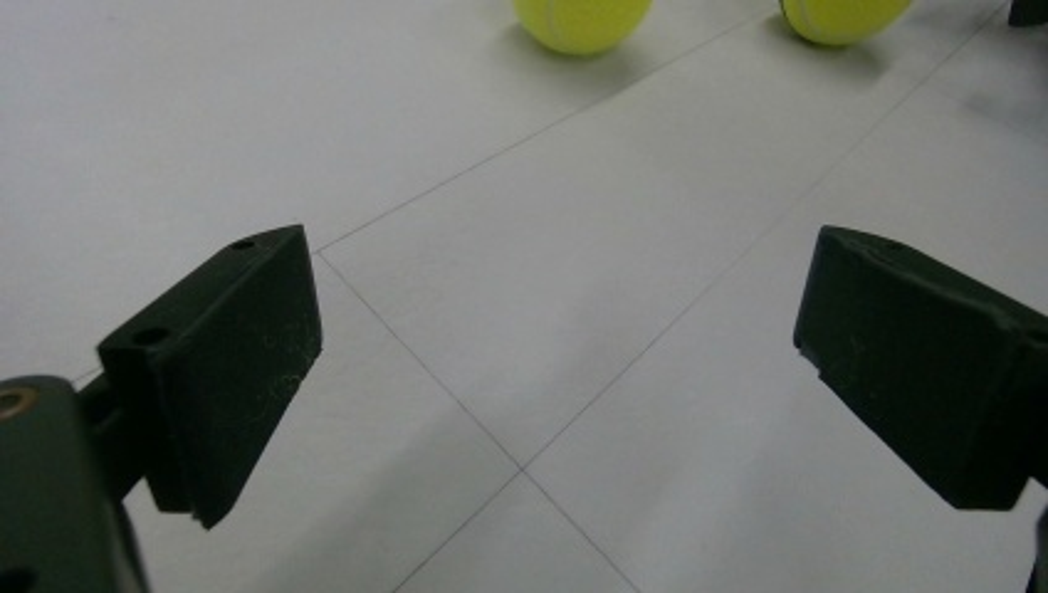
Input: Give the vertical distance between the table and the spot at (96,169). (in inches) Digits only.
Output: 0.0
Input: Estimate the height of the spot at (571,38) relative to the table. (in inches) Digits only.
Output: 0.7
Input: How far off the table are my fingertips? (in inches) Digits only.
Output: 2.1
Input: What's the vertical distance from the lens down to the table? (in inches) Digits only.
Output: 5.3
